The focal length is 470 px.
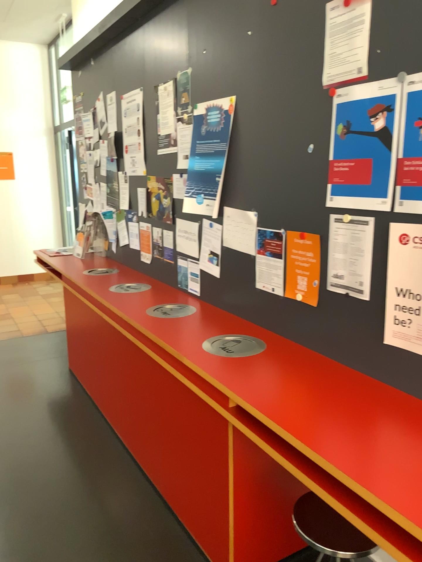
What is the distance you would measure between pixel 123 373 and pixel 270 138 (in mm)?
1502

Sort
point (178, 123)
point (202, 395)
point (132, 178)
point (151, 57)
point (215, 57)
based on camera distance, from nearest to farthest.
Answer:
point (202, 395)
point (215, 57)
point (178, 123)
point (151, 57)
point (132, 178)

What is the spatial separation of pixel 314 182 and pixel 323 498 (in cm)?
114

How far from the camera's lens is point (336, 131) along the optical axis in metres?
1.70

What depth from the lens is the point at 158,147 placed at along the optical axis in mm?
3061

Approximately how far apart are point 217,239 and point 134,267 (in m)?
1.24

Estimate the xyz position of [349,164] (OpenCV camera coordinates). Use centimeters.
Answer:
(50, -39, 167)

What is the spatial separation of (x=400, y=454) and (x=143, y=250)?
2.51 m

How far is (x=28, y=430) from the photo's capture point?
3.03 meters

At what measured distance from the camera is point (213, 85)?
241 cm

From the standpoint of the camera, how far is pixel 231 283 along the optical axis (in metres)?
2.46

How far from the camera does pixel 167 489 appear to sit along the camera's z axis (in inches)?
89.1

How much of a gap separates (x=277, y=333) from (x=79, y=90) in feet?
11.0

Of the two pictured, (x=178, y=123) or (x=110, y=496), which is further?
(x=178, y=123)

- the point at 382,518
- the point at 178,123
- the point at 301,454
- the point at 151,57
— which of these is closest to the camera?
the point at 382,518

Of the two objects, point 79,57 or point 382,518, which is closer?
point 382,518

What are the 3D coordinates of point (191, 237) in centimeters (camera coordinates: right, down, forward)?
(-11, -22, 279)

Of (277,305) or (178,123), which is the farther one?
(178,123)

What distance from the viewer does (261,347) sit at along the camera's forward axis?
2033 mm

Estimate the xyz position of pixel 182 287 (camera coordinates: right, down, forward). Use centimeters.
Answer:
(-17, 8, 295)

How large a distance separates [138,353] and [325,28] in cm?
166

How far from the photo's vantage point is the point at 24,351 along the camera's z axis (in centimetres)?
440

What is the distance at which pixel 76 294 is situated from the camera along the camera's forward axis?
325 centimetres
